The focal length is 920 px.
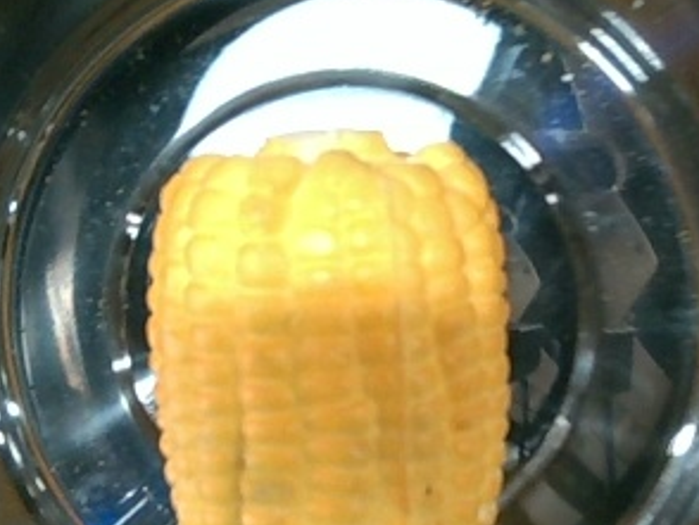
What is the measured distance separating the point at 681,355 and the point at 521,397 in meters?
0.038

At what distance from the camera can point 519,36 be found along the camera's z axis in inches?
7.65

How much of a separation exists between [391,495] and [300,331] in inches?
0.93

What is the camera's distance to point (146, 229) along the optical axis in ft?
0.776

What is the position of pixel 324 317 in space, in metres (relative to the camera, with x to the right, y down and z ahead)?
(-0.003, 0.006, 0.111)

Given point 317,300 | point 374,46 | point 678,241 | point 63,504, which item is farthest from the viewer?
point 63,504

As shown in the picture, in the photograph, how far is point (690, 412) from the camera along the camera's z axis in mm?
193

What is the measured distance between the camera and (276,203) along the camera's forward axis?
0.378 feet

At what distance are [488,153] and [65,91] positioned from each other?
9.8cm

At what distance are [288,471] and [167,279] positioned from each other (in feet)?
0.092

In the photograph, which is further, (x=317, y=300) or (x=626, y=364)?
(x=626, y=364)

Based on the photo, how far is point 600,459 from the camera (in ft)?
0.696

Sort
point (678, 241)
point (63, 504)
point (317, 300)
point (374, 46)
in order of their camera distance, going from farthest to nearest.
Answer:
point (63, 504) > point (374, 46) > point (678, 241) > point (317, 300)

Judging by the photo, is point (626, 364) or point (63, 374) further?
point (63, 374)

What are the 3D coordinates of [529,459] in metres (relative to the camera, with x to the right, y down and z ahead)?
(0.044, 0.048, 0.223)

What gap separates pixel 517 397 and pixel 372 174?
0.090m

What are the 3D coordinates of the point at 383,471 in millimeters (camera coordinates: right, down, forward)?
(4, 26, 114)

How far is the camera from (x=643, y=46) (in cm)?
17.1

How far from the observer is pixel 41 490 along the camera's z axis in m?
0.236

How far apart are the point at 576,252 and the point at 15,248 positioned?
0.437 ft

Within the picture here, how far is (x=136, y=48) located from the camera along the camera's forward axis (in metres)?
0.213

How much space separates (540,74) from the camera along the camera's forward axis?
19.7cm
